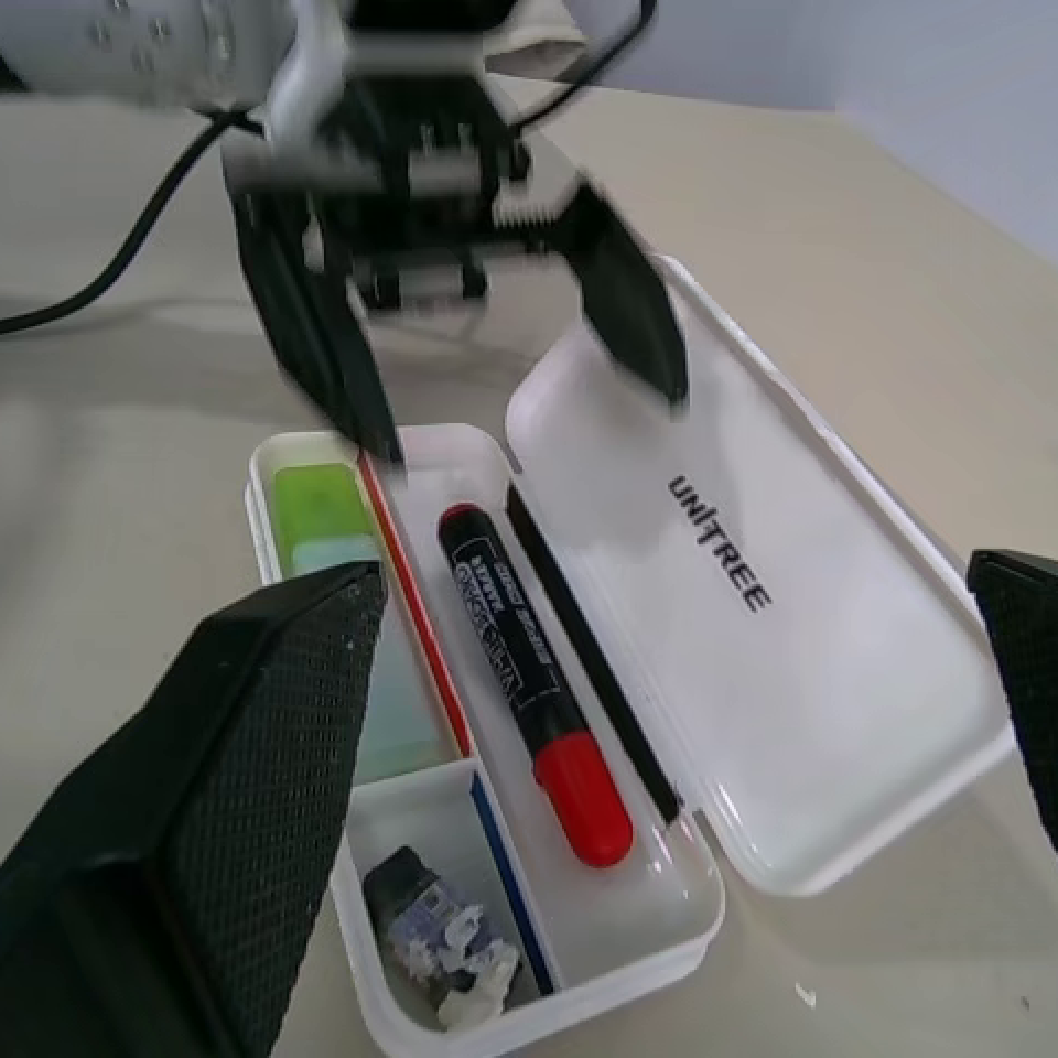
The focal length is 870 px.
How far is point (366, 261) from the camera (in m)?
0.224
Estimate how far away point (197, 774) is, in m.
0.061
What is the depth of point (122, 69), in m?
0.250
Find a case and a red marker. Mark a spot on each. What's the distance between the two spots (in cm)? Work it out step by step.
Case: at (787, 638), depth: about 22.3 cm
Red marker: at (571, 772), depth: about 22.8 cm
Gap in the image plane: about 6.6 cm
Depth gap = 22.8 - 22.3 = 0.5 cm
Distance = sqrt(gap in the image plane^2 + depth gap^2) = sqrt(6.6^2 + 0.5^2) = 6.6 cm
